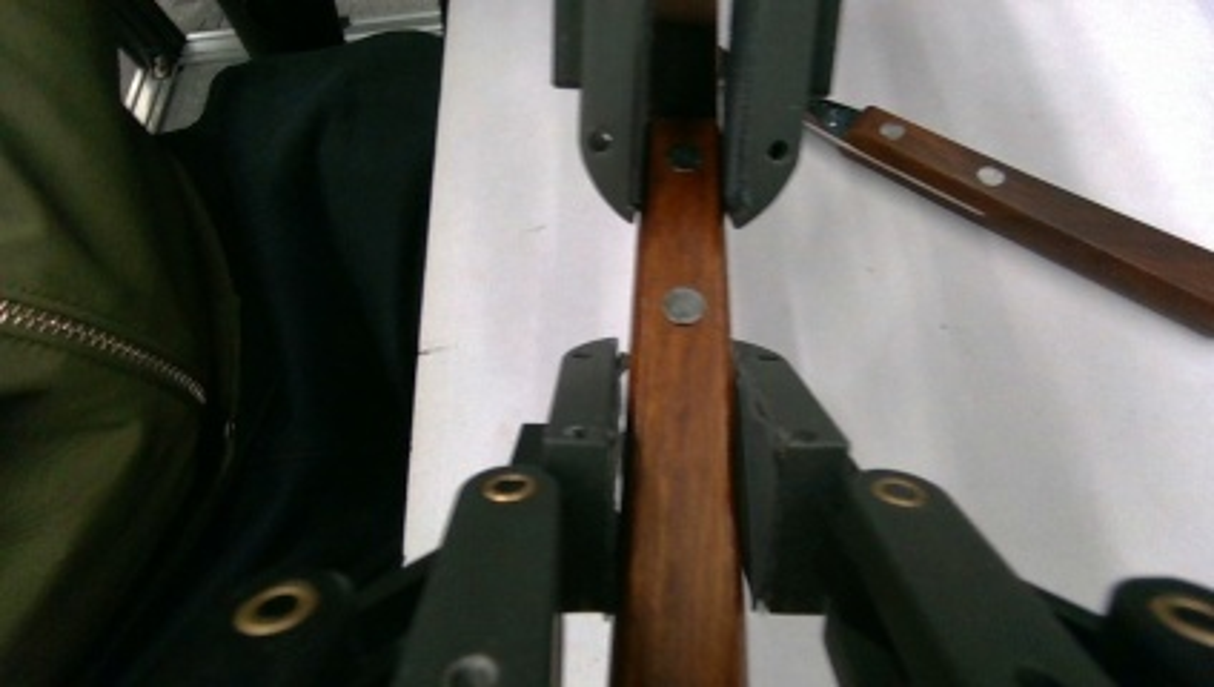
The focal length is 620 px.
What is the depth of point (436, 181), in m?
0.18
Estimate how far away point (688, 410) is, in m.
0.08
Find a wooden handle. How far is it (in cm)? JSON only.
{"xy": [1115, 250], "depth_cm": 14.3}
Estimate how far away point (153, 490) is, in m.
0.19
